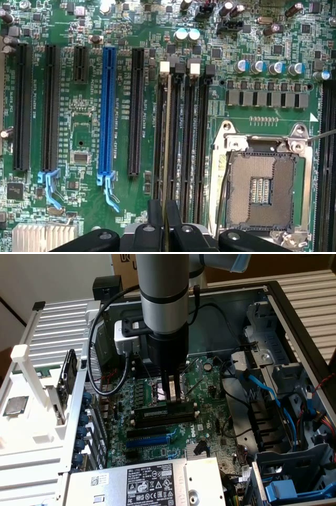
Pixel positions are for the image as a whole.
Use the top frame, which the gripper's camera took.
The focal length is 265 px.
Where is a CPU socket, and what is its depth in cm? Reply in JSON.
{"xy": [260, 189], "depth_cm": 19.7}
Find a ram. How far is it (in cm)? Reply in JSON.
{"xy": [164, 146], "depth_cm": 19.3}
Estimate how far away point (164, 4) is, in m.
0.195
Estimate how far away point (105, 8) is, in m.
0.193
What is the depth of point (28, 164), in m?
0.192
